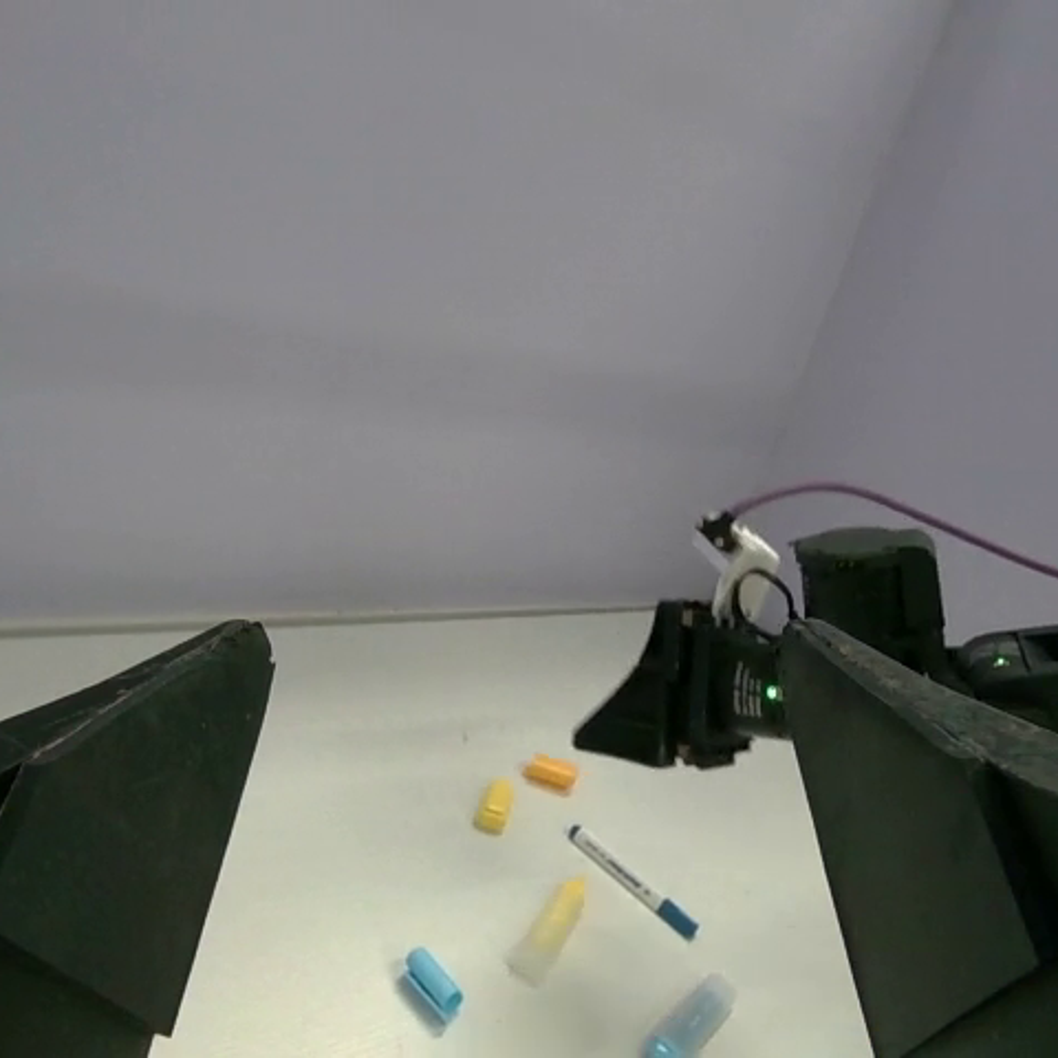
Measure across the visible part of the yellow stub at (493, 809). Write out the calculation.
True size ~ 4.8 cm
Edge pixels: (488, 834), (501, 778)
Size in pixels = sqrt((501 - 488)**2 + (834 - 778)**2) = 57 px
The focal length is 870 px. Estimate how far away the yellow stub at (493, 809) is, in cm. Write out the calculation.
Depth = focal length * true size / size in pixels = 870 * 4.8 / 57 = 73.3 cm
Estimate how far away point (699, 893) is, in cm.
68.0
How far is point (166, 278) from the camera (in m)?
0.690
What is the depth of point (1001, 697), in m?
0.422
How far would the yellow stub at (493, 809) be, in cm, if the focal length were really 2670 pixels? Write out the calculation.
Depth = focal length * true size / size in pixels = 2670 * 4.8 / 57 = 224.8 cm
